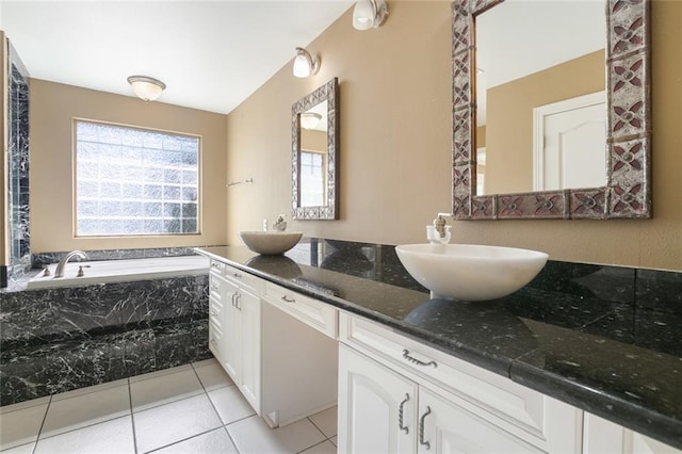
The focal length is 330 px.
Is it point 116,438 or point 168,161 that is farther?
point 168,161

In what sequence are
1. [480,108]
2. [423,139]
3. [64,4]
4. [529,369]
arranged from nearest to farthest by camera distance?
[529,369] → [480,108] → [423,139] → [64,4]

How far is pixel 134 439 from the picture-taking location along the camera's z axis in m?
1.65

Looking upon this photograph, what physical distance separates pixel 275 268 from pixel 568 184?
123 centimetres

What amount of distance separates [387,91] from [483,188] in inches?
32.3

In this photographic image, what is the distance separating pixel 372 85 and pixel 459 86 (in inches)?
25.9

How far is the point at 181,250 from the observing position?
12.8 ft

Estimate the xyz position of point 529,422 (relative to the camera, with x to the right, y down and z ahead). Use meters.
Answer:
(0.33, 0.35, 0.58)

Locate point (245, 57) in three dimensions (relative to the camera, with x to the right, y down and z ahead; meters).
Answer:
(-0.77, -1.37, 2.66)

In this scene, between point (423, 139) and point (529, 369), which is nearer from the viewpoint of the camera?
point (529, 369)

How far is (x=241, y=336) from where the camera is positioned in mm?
1870

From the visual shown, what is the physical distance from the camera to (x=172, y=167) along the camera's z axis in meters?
3.90

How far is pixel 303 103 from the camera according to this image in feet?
8.19

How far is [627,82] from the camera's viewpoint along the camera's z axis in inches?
36.9

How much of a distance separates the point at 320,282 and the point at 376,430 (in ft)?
1.67

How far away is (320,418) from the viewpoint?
5.94 ft

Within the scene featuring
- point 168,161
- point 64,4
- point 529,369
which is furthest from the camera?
point 168,161

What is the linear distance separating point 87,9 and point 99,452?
2.53 metres

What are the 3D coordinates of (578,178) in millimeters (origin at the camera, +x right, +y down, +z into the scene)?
(754, -154, 1046)

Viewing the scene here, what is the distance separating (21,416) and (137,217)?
223 cm

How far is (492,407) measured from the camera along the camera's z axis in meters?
0.64

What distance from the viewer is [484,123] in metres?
1.33

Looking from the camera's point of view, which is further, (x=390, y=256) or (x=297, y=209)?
(x=297, y=209)
